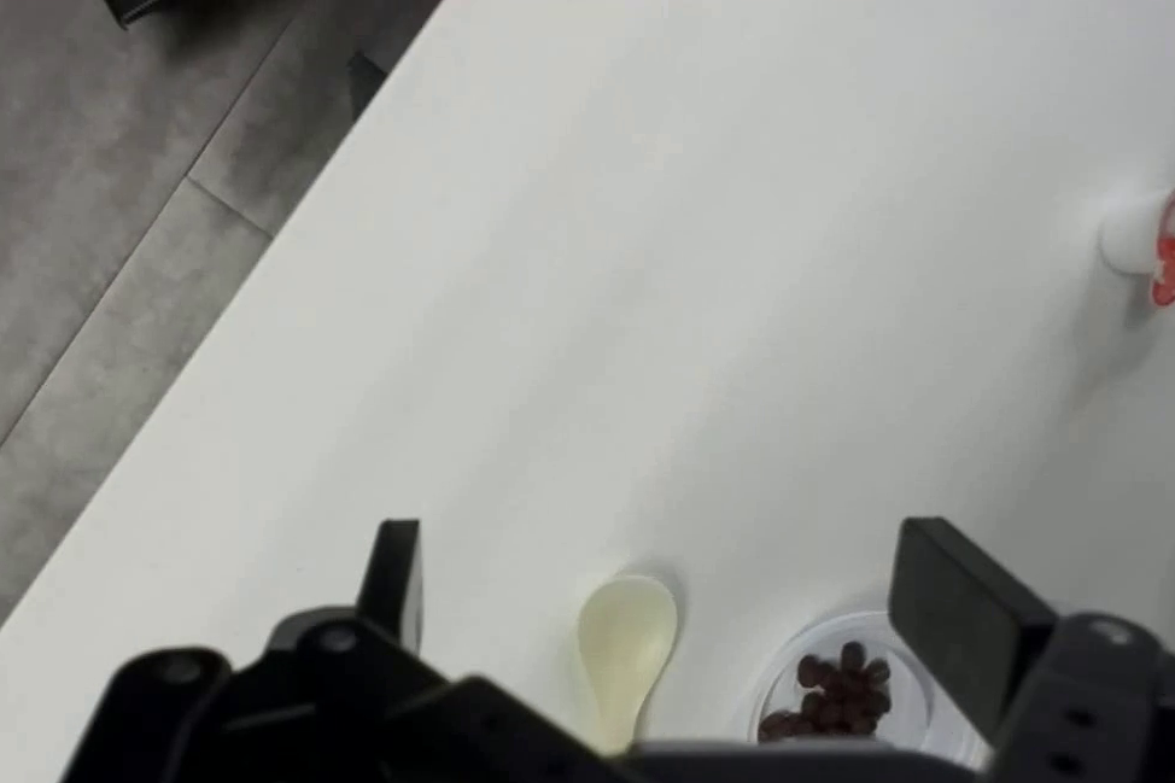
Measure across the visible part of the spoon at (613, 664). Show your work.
Physical size ≈ 3.0 cm
Edges: (582, 664), (665, 664)
Size in pixels = 665 - 582 = 83 px
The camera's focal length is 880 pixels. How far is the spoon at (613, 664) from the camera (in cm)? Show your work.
Depth = focal length × physical size / size in pixels = 880 × 3.0 / 83 = 31.8 cm
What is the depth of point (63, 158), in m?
1.042
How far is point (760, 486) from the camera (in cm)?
31.4
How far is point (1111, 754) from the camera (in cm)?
8.6
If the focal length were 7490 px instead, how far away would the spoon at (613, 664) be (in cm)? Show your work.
Depth = focal length × physical size / size in pixels = 7490 × 3.0 / 83 = 270.7 cm
